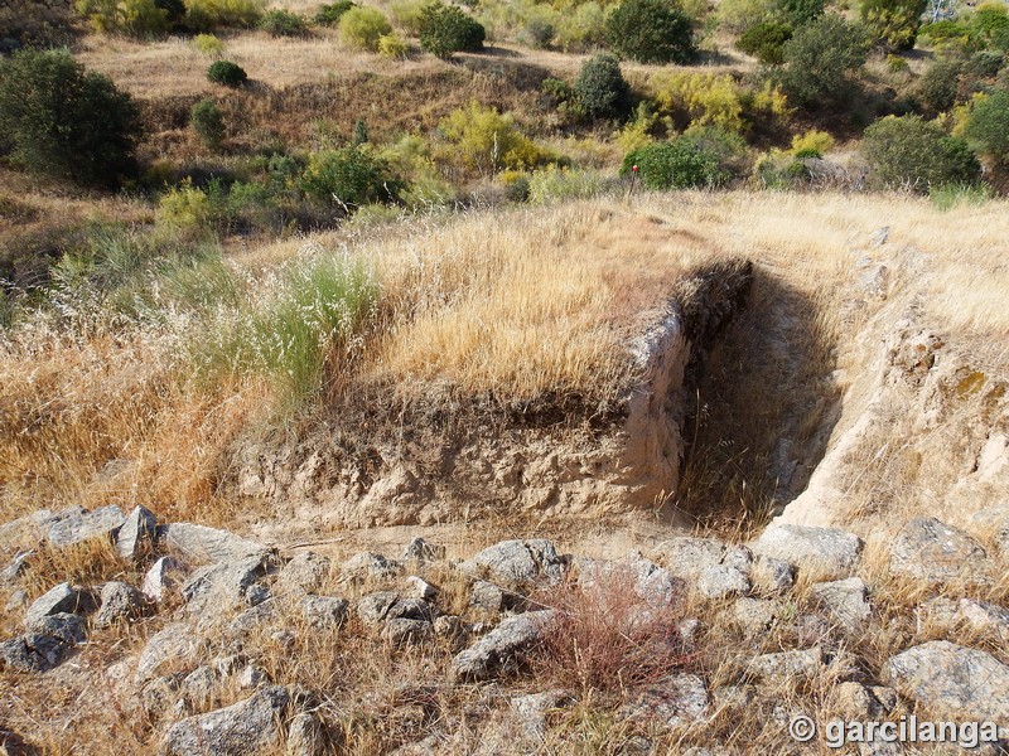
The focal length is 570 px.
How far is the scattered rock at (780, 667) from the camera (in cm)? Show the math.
Edge pixels: (748, 671), (823, 660)
Actual size ~ 31.0 cm
Size in the image = sqrt((823 - 748)**2 + (671 - 660)**2) = 76 px
Depth = focal length * actual size / size in the image = 570 * 31.0 / 76 = 232.5 cm
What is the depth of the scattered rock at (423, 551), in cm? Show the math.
Edge pixels: (404, 548), (445, 556)
Actual size ~ 23.7 cm
Size in the image = sqrt((445 - 404)**2 + (556 - 548)**2) = 42 px
Depth = focal length * actual size / size in the image = 570 * 23.7 / 42 = 321.6 cm
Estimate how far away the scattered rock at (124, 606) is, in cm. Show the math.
Edge pixels: (99, 604), (147, 604)
Actual size ~ 23.3 cm
Size in the image = 147 - 99 = 48 px
Depth = focal length * actual size / size in the image = 570 * 23.3 / 48 = 276.7 cm
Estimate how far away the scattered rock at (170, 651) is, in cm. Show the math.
Edge pixels: (136, 670), (202, 637)
Actual size ~ 32.2 cm
Size in the image = sqrt((202 - 136)**2 + (670 - 637)**2) = 74 px
Depth = focal length * actual size / size in the image = 570 * 32.2 / 74 = 248.0 cm
